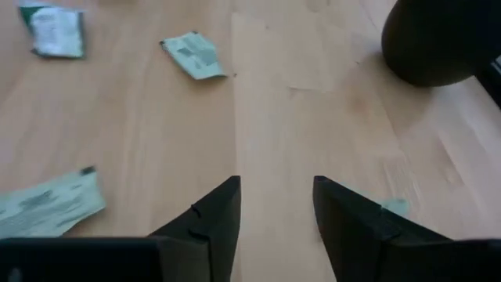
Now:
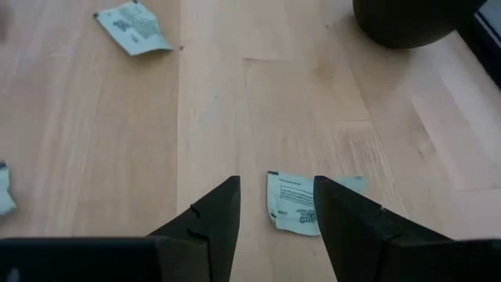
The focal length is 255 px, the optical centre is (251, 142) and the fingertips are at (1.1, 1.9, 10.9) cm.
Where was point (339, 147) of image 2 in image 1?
[375, 172]
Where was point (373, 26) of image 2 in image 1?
[399, 63]
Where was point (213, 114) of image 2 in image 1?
[264, 136]
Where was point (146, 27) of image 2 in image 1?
[207, 55]
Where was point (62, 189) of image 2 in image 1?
[140, 194]
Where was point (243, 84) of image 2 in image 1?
[289, 110]
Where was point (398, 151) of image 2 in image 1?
[429, 179]
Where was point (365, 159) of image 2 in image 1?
[399, 184]
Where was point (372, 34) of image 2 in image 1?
[398, 72]
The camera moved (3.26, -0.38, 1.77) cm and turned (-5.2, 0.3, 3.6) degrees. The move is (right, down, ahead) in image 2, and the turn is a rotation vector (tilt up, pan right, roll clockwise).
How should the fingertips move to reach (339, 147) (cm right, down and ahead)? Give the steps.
Match in image 1: (375, 172)
Lens distortion: small
Without the rotation = (375, 172) rotated by (5.2, -0.3, -3.6) degrees = (374, 141)
Shift in x = 374 - 339 = 35 px
Pixels from centre = 374 - 251 = 123 px
Depth = (focal length * move right - pixels from centre * move ahead) / shift = (255 * 3.26 - 123 * 1.77) / 35 = (831.3 - 217.71) / 35 = 613.59 / 35 = 17.5 cm
Right of the camera = (x - centre x) * depth / focal length = (339 - 251) * 17.5 / 255 = 6.0 cm
Down from the camera = (y - centre y) * depth / focal length = (147 - 142) * 17.5 / 255 = 0.3 cm
Offset = (right, down, depth) - fingertips = (6.0, 0.3, 17.5) - (1.1, 1.9, 10.9) = (4.9, -1.6, 6.6) cm
Would closing now pinch that exact spot? no
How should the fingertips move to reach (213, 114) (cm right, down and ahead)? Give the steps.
Match in image 1: (264, 136)
Lens distortion: small
Without the rotation = (264, 136) rotated by (5.2, -0.3, -3.6) degrees = (262, 112)
Shift in x = 262 - 213 = 49 px
Pixels from centre = 262 - 251 = 11 px
Depth = (focal length * move right - pixels from centre * move ahead) / shift = (255 * 3.26 - 11 * 1.77) / 49 = (831.3 - 19.47) / 49 = 811.83 / 49 = 16.6 cm
Right of the camera = (x - centre x) * depth / focal length = (213 - 251) * 16.6 / 255 = -2.5 cm
Down from the camera = (y - centre y) * depth / focal length = (114 - 142) * 16.6 / 255 = -1.8 cm
Offset = (right, down, depth) - fingertips = (-2.5, -1.8, 16.6) - (1.1, 1.9, 10.9) = (-3.6, -3.7, 5.7) cm
Would closing now pinch that exact spot? no
